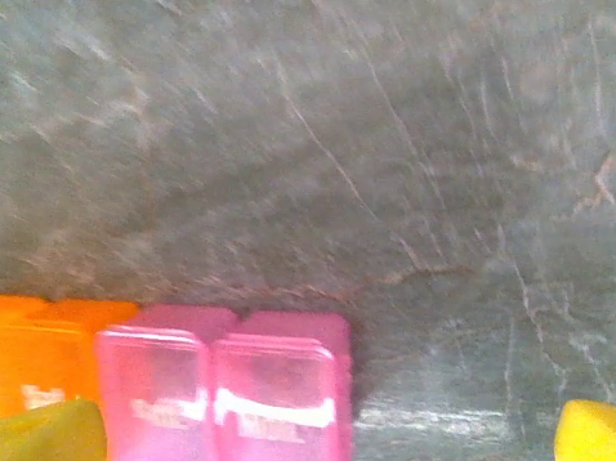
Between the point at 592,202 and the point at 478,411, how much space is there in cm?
5.6

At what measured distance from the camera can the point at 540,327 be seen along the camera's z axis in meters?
0.112

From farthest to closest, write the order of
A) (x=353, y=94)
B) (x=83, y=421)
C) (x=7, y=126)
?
1. (x=7, y=126)
2. (x=353, y=94)
3. (x=83, y=421)

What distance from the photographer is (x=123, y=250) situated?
0.449 ft

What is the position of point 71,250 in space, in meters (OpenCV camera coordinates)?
(-0.065, 0.006, 0.141)

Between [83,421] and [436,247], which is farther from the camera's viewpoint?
[436,247]

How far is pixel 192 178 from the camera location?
0.127 meters

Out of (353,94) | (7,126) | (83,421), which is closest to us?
(83,421)

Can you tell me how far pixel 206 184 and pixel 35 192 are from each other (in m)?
0.051

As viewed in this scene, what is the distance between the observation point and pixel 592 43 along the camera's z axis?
0.322 ft

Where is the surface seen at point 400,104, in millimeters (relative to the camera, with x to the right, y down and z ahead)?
(20, -28, 110)

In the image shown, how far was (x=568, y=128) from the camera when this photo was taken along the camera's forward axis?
10.3 cm

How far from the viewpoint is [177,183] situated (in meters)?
0.129

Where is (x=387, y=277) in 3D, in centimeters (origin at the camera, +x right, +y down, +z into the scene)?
(1.9, 1.1, 12.0)

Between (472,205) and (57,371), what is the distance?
0.105 metres

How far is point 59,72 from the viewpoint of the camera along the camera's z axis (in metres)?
0.131

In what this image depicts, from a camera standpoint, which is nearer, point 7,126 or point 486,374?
point 486,374

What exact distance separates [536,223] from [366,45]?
0.054 m

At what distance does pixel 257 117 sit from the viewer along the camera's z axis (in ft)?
0.392

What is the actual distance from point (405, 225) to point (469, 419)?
5.1 cm

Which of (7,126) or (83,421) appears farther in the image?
(7,126)

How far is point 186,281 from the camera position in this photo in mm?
134

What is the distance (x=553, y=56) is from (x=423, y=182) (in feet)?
0.120
